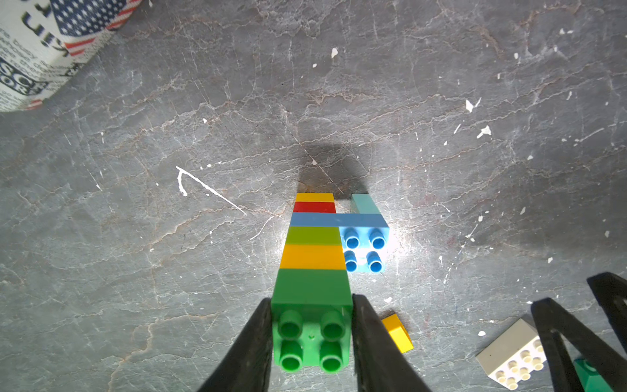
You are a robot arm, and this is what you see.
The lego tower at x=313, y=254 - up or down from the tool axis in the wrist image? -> Up.
